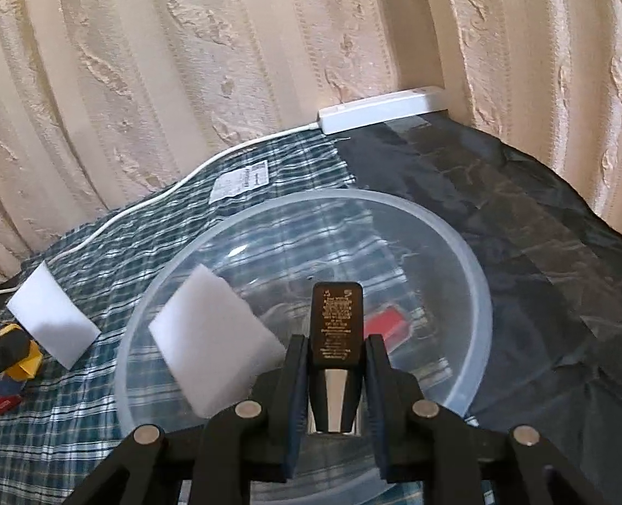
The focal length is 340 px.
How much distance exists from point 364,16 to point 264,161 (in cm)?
25.2

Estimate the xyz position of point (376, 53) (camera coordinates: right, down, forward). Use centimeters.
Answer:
(9.0, -28.8, 42.1)

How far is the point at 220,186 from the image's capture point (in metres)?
0.424

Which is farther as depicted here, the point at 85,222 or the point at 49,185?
the point at 85,222

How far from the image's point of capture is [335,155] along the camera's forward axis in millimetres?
390

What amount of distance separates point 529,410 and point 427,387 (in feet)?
0.180

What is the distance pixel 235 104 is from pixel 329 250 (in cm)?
29.7

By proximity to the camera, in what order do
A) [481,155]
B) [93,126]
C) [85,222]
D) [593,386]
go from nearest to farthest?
1. [593,386]
2. [481,155]
3. [93,126]
4. [85,222]

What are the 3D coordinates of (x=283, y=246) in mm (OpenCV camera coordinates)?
(-23, -5, 282)

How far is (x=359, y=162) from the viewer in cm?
35.8

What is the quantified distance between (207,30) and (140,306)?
1.134 ft

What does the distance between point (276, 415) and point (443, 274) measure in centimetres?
14.3

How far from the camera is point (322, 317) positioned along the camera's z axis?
0.115m

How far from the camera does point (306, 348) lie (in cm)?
10.8

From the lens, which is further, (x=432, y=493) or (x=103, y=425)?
(x=103, y=425)

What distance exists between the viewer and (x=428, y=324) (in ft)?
0.600

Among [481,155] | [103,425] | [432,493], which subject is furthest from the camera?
[481,155]

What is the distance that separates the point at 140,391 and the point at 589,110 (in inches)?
28.24

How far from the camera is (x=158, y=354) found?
0.694 ft

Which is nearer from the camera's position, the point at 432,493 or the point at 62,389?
the point at 432,493

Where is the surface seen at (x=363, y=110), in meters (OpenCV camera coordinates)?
(0.070, -0.197, 0.435)

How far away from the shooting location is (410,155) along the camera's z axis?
0.342 meters

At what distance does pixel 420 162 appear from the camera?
1.069 feet
